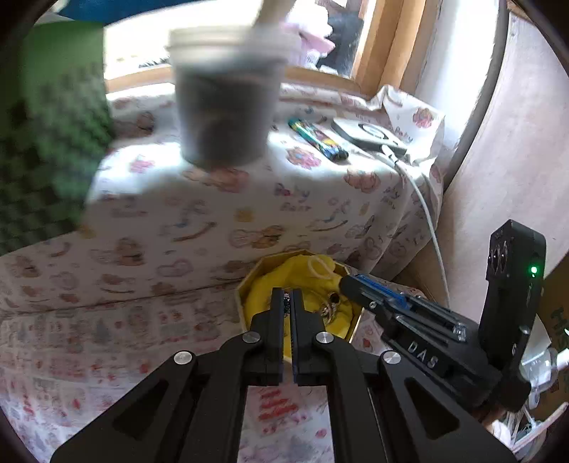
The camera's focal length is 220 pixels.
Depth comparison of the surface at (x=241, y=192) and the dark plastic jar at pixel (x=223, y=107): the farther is the surface at (x=241, y=192).
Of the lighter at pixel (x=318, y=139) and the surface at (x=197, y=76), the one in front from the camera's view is the surface at (x=197, y=76).
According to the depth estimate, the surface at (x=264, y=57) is ten centimetres from the camera.
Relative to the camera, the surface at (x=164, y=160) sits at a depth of fourteen centimetres.
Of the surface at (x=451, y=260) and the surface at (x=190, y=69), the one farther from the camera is the surface at (x=451, y=260).
